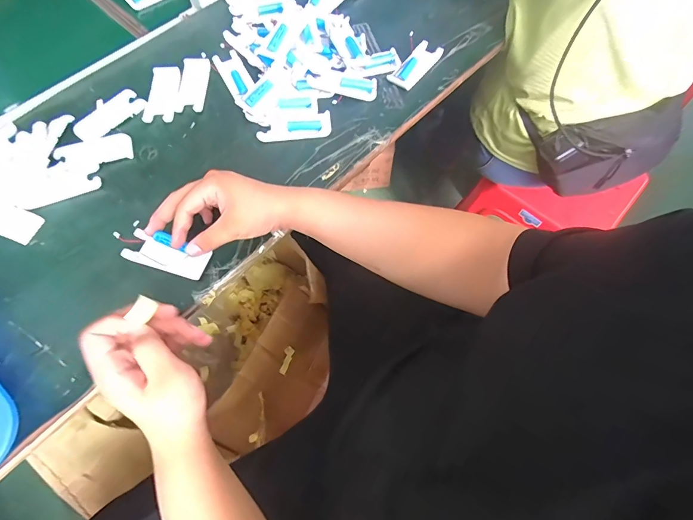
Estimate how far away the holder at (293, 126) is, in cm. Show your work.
Edge pixels: (256, 136), (331, 123)
Physical size ≈ 10.8 cm
Size in pixels = √((331 − 256)² + (136 − 123)²) = 76 px
Focal length ≈ 360 px
Distance from the camera = focal length × physical size ÷ size in pixels = 360 × 10.8 ÷ 76 = 51.2 cm
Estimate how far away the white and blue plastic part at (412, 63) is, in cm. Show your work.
Edge pixels: (399, 87), (439, 46)
Physical size ≈ 8.8 cm
Size in pixels = √((439 − 399)² + (87 − 46)²) = 57 px
Distance from the camera = focal length × physical size ÷ size in pixels = 360 × 8.8 ÷ 57 = 55.6 cm
